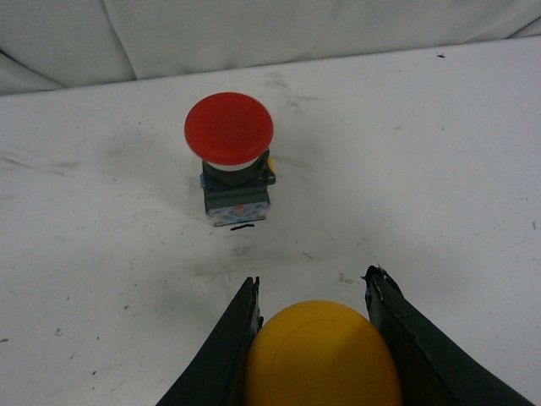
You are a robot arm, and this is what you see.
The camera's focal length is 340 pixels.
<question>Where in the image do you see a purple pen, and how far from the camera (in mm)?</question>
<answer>No purple pen in this image</answer>
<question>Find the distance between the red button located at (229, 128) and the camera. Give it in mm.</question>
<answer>145</answer>
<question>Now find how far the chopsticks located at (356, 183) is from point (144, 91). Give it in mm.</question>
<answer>Not in frame</answer>
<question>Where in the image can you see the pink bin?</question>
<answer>Pink bin not found</answer>
